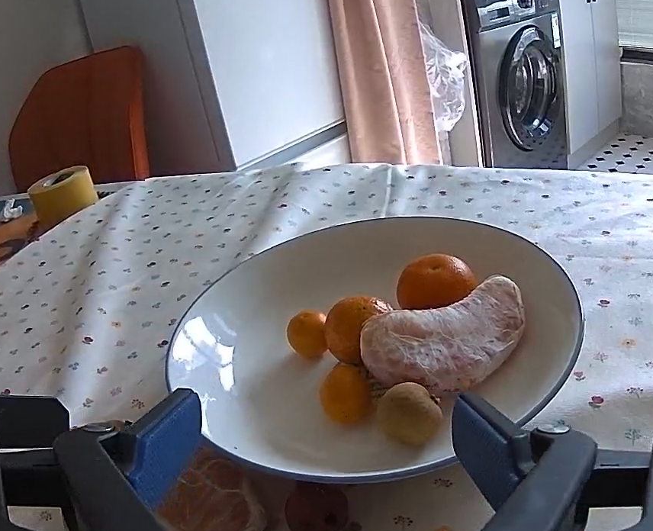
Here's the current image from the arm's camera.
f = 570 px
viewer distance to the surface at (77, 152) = 121cm
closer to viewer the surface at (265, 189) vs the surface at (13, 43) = the surface at (265, 189)
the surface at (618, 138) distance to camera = 246cm
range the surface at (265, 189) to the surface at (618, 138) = 246cm
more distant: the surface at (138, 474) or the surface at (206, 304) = the surface at (206, 304)
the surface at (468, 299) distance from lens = 28cm
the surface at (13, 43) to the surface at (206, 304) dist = 130cm
